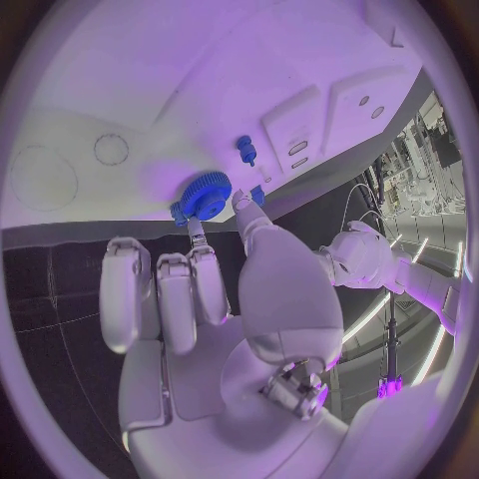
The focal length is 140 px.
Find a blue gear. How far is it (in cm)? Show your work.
Position in the image: (205, 197)
Endpoints: (182, 212), (229, 181)
Span in the image = √((229 − 182)² + (212 − 181)²) = 56 px
Real span ≈ 5.5 cm
Depth = focal length × real span / span in the image = 140 × 5.5 / 56 = 13.8 cm
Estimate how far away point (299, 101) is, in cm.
7.4
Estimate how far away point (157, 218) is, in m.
0.17
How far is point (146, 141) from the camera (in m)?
0.07
